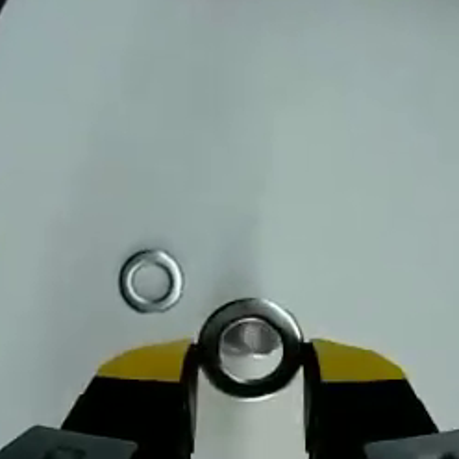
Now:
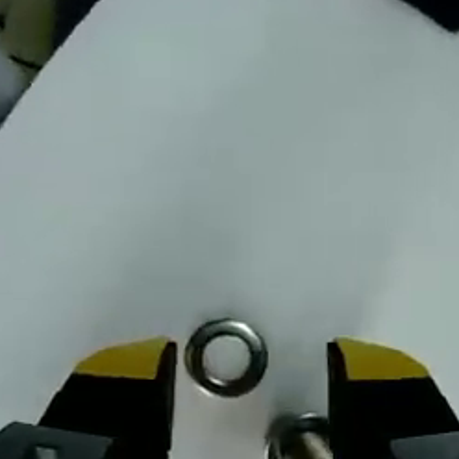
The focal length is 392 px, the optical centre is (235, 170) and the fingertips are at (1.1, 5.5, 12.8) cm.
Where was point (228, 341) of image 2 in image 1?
[147, 270]
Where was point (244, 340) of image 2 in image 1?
[162, 267]
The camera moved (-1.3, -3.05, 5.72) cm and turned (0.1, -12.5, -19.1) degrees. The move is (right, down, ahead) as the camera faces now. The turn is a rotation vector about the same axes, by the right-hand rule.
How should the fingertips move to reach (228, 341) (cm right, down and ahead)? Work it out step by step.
Match in image 1: (147, 270)
Lens distortion: too large to triangulate
Depth by eye ≈ 16.6 cm
Right of the camera ≈ -0.3 cm
Down from the camera ≈ 7.8 cm
From the fingertips = (right, down, depth) - fingertips = (-0.3, 7.8, 16.6) - (1.1, 5.5, 12.8) = (-1.4, 2.3, 3.8) cm
If I closed now, would that point be between the fingertips? no
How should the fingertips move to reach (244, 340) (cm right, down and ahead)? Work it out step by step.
Match in image 1: (162, 267)
Lens distortion: too large to triangulate
Depth by eye ≈ 16.6 cm
Right of the camera ≈ 0.4 cm
Down from the camera ≈ 7.7 cm
From the fingertips = (right, down, depth) - fingertips = (0.4, 7.7, 16.6) - (1.1, 5.5, 12.8) = (-0.7, 2.2, 3.8) cm
If I closed now, would that point be between the fingertips? no
